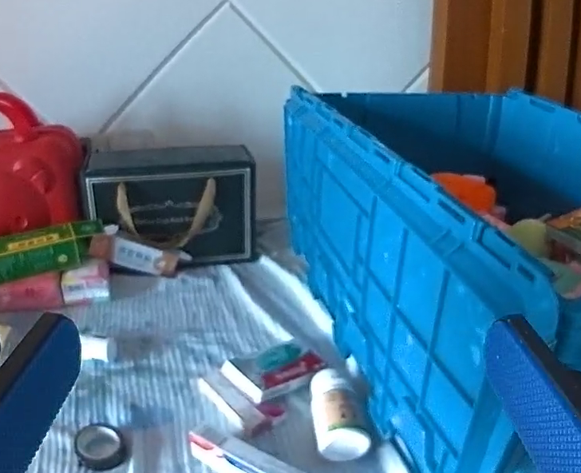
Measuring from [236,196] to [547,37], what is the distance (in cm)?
77.5

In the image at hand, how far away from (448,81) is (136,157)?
0.638 metres

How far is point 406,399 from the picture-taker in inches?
14.00

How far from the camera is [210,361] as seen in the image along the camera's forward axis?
612mm

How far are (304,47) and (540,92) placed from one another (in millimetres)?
554

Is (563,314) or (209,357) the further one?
(209,357)

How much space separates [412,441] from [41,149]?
62.8cm

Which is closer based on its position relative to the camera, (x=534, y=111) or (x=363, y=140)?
(x=363, y=140)

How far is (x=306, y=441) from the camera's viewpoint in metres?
0.499

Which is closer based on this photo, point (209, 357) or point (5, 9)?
point (209, 357)

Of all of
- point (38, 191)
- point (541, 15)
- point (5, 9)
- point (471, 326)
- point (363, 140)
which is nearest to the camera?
point (471, 326)

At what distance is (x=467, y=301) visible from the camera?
0.269 meters

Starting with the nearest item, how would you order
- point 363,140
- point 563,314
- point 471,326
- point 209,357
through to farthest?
point 563,314 → point 471,326 → point 363,140 → point 209,357

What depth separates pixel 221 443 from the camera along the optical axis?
1.466 ft

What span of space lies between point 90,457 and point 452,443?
1.134ft

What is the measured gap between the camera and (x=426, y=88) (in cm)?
105.5

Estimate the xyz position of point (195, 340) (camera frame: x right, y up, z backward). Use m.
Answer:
(-0.127, -0.142, -0.647)

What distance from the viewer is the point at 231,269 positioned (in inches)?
32.19

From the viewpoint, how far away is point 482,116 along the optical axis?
2.537 feet

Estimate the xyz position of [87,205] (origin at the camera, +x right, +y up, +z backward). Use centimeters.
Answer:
(-31.6, 4.2, -72.2)

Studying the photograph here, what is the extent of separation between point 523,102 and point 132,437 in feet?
2.414

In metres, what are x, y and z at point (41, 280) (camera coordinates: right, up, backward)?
(-0.367, -0.073, -0.663)

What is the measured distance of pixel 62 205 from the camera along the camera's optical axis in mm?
702
